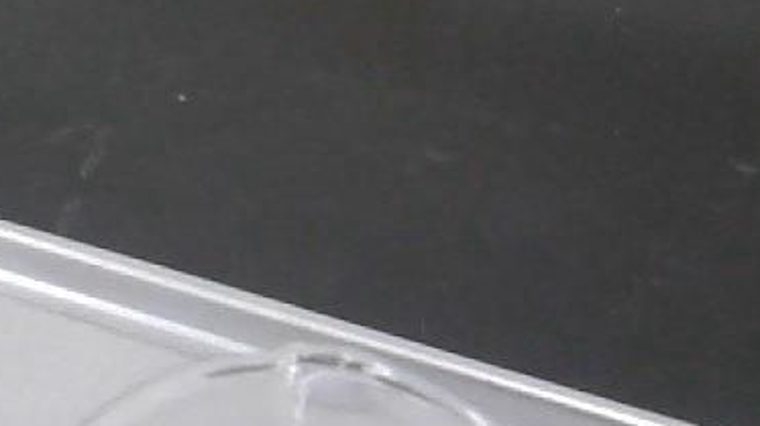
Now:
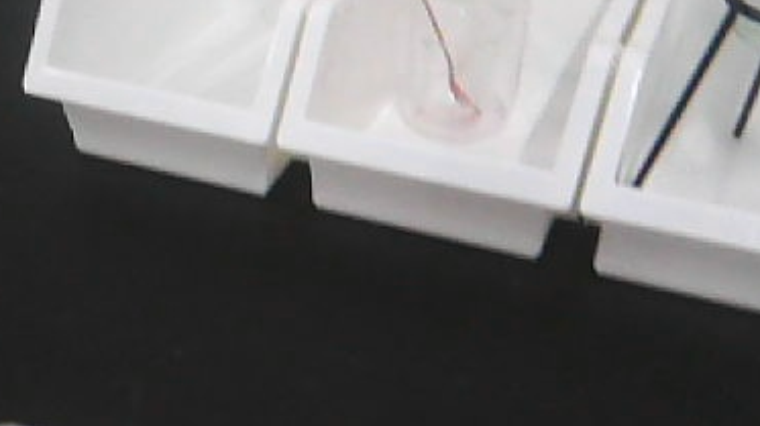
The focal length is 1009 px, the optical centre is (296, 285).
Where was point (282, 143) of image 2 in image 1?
out of view
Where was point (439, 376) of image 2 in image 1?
[691, 156]
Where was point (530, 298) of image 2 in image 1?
out of view
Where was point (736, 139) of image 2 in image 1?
out of view
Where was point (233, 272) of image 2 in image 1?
out of view
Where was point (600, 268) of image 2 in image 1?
out of view
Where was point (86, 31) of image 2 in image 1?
out of view
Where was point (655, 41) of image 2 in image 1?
out of view
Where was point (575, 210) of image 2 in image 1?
out of view
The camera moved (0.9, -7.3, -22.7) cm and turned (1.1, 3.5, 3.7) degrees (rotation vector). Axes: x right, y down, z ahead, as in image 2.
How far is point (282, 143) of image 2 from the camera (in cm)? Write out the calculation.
Same point in image 1: out of view, so can't triangulate
Depth ≈ 52.2 cm
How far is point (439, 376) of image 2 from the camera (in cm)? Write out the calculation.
Same point in image 1: (691, 156)
Lens distortion: small
Corrected for the turn = (691, 156) rotated by (-1.1, -3.5, -3.7) degrees = (612, 156)
Disparity in y = 156 − 376 = -220 px
Pixels from centre = 156 − 285 = -129 px
Depth = (focal length × move down − pixels from centre × move ahead) / disparity = (1009 × (-7.3) − (-129) × (-22.7)) / (-220) = (-7365.7 − 2928.3) / (-220) = -10294 / (-220) = 46.8 cm
